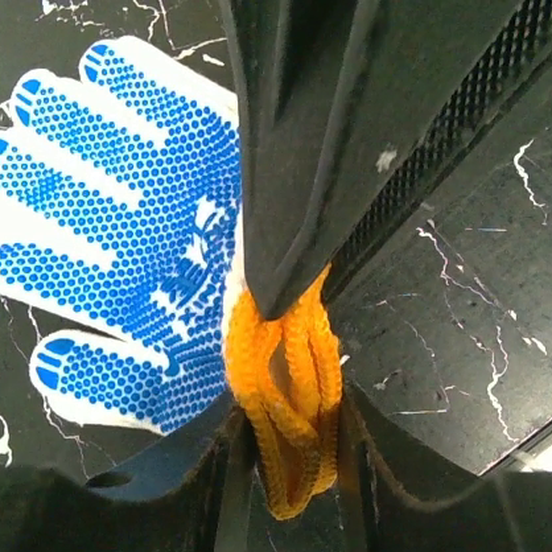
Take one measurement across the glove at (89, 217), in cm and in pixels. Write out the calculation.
Physical size ≈ 16.3 cm
Opposite edges: (65, 418), (112, 41)
Apparent size = sqrt((112 - 65)^2 + (418 - 41)^2) = 380 px
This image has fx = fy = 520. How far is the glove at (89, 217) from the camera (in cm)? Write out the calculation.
Distance from the camera = focal length * physical size / apparent size = 520 * 16.3 / 380 = 22.3 cm
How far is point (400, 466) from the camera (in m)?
0.081
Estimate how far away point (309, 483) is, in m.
0.134
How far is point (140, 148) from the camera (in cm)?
21.7
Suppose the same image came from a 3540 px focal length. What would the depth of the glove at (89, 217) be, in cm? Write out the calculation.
Distance from the camera = focal length * physical size / apparent size = 3540 * 16.3 / 380 = 151.8 cm
